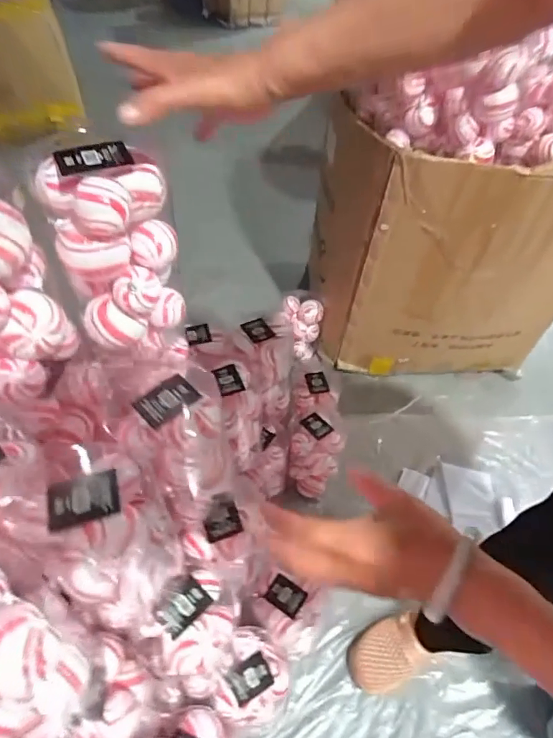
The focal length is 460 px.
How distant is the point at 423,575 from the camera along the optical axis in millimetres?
310

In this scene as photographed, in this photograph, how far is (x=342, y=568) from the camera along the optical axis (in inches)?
13.18

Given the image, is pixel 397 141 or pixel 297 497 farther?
pixel 297 497

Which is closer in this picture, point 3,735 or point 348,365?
point 3,735

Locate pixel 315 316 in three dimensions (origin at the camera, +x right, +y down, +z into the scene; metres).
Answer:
(0.110, -0.149, 1.309)

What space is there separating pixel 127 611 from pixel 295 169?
2030 mm

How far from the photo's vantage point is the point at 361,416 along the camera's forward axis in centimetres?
129.3

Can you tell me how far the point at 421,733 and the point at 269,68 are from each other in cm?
103.2

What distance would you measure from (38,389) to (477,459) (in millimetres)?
1109

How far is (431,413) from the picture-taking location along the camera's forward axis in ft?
4.342

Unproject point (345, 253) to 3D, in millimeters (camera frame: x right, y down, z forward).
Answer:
(172, -285, 1142)

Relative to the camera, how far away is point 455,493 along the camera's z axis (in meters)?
1.139

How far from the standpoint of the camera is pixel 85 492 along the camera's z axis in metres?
0.430

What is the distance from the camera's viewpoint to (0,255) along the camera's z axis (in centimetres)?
38.8

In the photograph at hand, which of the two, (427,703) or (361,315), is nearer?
(427,703)

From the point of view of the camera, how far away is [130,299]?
477mm

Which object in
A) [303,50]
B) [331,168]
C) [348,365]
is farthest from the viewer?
[348,365]

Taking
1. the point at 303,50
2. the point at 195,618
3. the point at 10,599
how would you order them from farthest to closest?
1. the point at 195,618
2. the point at 10,599
3. the point at 303,50

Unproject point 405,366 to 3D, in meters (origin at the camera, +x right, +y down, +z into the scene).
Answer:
(0.377, -0.008, 1.347)

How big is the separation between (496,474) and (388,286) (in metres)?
0.560

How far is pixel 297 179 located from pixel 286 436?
1556 millimetres

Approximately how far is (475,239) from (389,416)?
537 mm

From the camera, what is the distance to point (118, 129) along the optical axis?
2.541m
